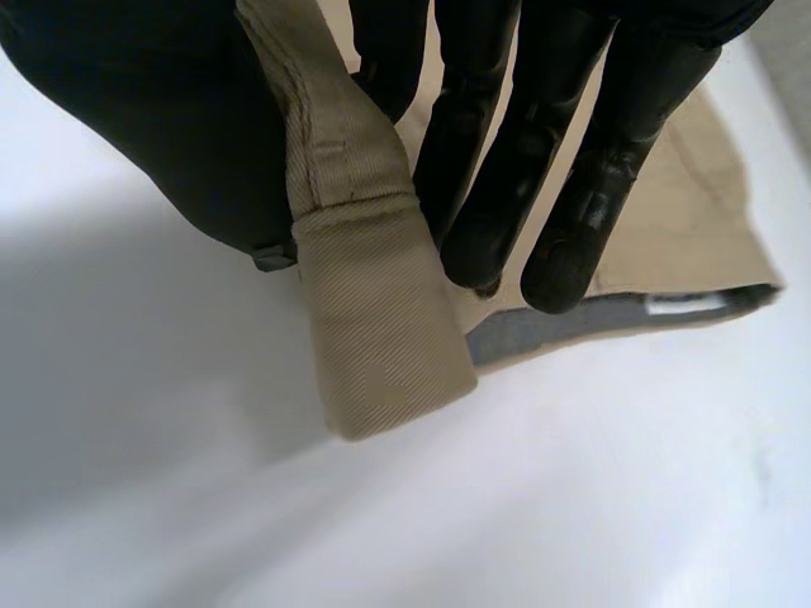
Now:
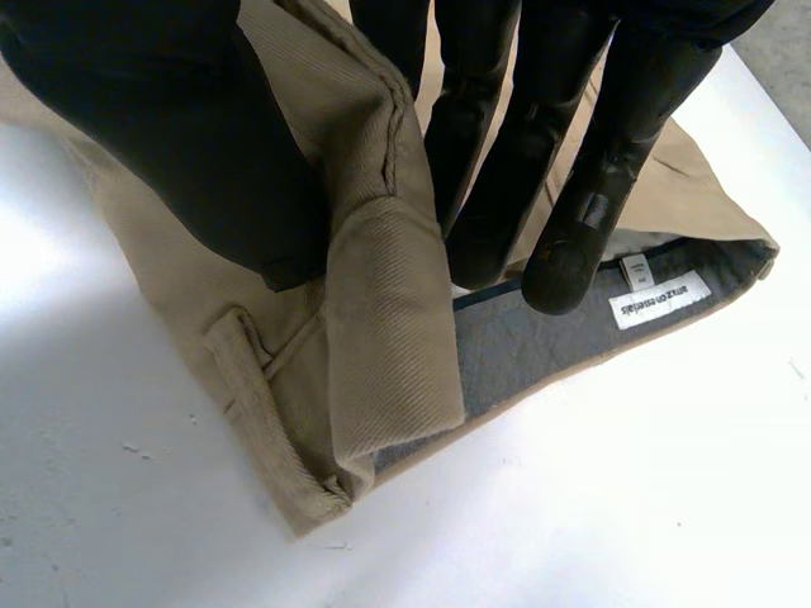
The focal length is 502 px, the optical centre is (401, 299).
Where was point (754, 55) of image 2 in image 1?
[791, 111]
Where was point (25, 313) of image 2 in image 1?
out of view
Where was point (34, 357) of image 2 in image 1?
out of view
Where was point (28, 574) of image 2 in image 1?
out of view
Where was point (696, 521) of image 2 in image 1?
out of view
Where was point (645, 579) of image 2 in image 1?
out of view
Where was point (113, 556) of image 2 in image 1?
out of view
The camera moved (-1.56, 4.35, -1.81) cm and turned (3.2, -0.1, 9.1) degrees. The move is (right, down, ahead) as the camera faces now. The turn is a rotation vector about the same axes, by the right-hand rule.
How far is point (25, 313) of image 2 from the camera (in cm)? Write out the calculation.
Same point in image 1: out of view, so can't triangulate
Estimated depth ≈ 13.1 cm
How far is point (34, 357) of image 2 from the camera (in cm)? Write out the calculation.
Same point in image 1: out of view, so can't triangulate
Estimated depth ≈ 12.8 cm
